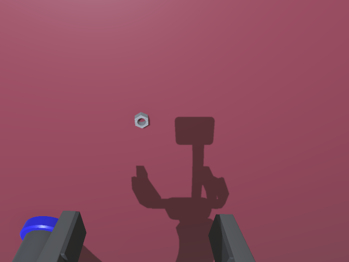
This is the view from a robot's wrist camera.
does the nut fall within 18 cm of gripper tips
Yes

